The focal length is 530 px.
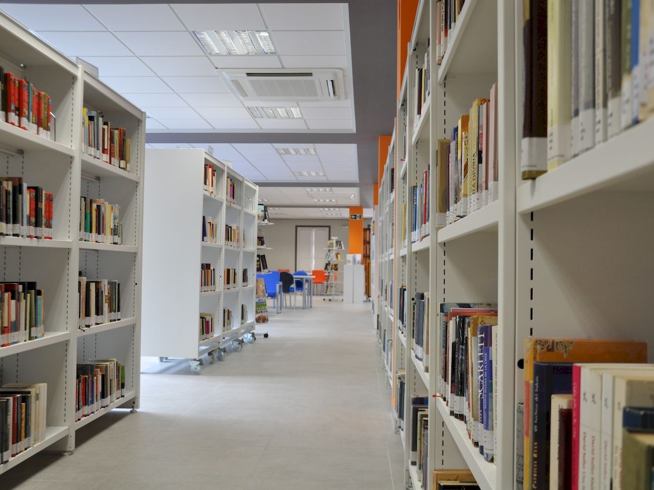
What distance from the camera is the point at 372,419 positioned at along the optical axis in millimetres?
3516

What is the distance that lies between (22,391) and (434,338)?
1.97 metres

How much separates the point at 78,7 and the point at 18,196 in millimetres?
2717

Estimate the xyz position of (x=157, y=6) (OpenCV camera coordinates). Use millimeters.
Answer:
(-1371, -1943, 4381)

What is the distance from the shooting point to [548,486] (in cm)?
76

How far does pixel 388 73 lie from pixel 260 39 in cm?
142

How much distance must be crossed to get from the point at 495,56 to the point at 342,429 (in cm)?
246

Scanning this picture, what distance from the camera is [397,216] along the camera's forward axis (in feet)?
11.1

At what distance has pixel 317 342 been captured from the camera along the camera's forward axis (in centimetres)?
699

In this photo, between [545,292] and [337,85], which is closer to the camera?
[545,292]

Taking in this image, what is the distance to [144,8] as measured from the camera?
4.42 m

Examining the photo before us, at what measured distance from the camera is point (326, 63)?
5585mm

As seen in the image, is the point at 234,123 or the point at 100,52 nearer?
the point at 100,52

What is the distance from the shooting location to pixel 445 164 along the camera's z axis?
1.70m

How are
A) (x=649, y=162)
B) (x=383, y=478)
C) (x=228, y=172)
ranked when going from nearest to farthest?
(x=649, y=162), (x=383, y=478), (x=228, y=172)

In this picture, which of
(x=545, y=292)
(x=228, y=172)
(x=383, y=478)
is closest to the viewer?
(x=545, y=292)

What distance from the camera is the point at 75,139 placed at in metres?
2.88

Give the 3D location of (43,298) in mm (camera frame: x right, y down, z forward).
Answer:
(-1478, 279, 2835)

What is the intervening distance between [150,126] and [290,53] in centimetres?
381

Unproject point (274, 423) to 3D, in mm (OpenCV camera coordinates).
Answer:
(-332, 1136, 3398)

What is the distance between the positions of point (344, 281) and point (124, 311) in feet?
36.5

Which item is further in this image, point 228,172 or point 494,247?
point 228,172

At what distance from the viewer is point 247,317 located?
23.4 feet
